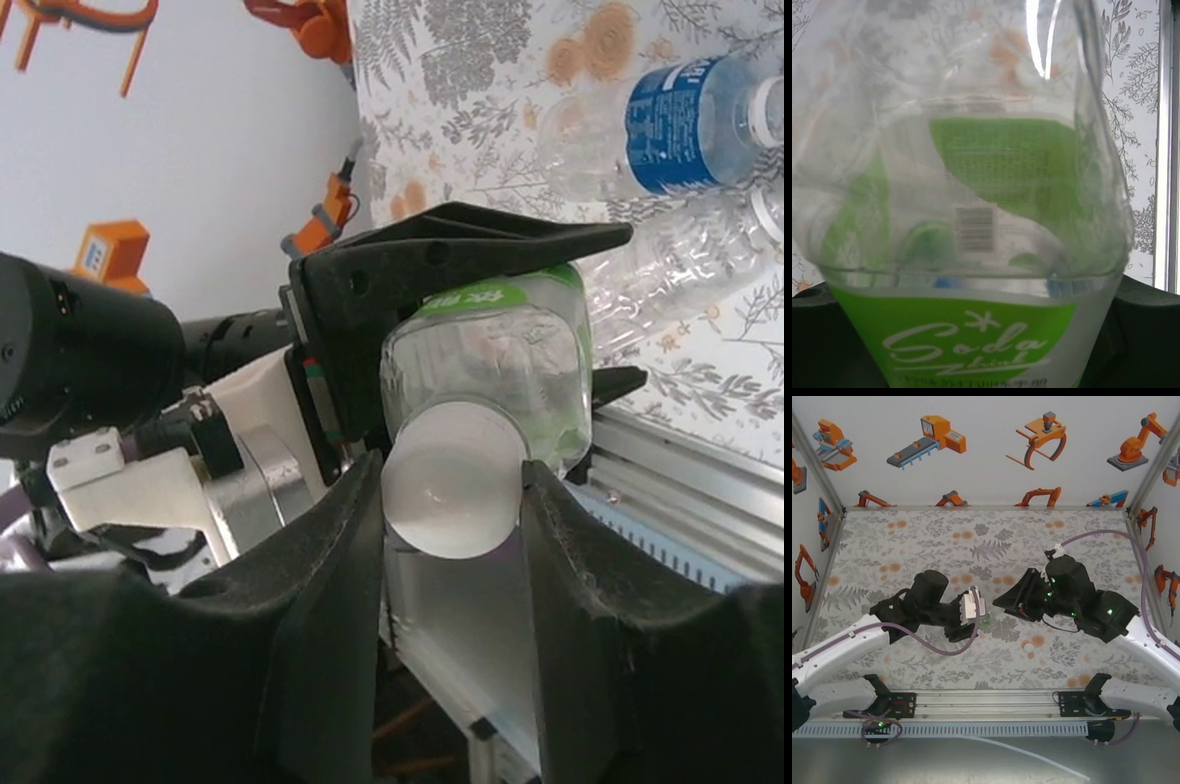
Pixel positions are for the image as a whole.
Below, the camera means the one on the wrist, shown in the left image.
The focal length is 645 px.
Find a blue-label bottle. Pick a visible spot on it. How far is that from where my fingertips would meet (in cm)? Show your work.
Where the fingertips would meet: at (456, 472), depth ≈ 14.9 cm
Blue-label bottle: at (698, 123), depth ≈ 31.3 cm
Forward = object depth - fingertip depth = 31.3 - 14.9 = 16.4 cm
Right of the fingertips ≈ 11.7 cm
Down from the fingertips ≈ -15.0 cm
Total distance = sqrt(forward^2 + right^2 + down^2) = sqrt(16.4^2 + 11.7^2 + (-15.0)^2) = 25.1 cm
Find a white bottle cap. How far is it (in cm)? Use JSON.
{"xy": [448, 482], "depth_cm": 13.8}
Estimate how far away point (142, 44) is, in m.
0.63
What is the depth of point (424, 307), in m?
0.20
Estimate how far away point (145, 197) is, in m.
0.67
